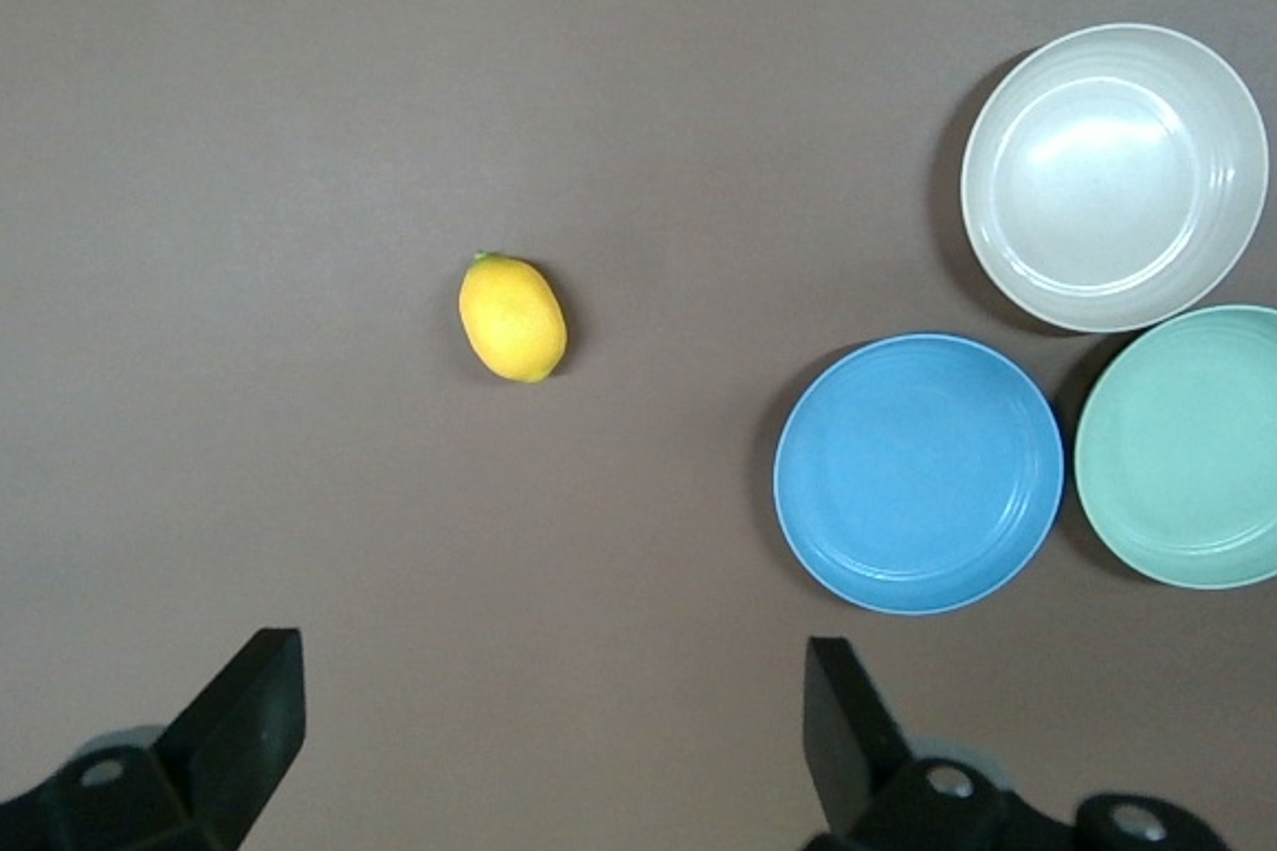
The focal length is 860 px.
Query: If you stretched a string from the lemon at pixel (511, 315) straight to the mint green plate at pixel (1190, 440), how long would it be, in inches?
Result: ~18.7 in
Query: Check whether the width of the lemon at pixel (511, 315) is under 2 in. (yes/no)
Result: no
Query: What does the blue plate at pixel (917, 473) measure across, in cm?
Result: ~19.6 cm
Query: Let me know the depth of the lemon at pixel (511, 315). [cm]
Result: ~54.2 cm
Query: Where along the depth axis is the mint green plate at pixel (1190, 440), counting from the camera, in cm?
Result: ~58.6 cm
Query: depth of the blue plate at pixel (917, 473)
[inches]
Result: ~23.6 in
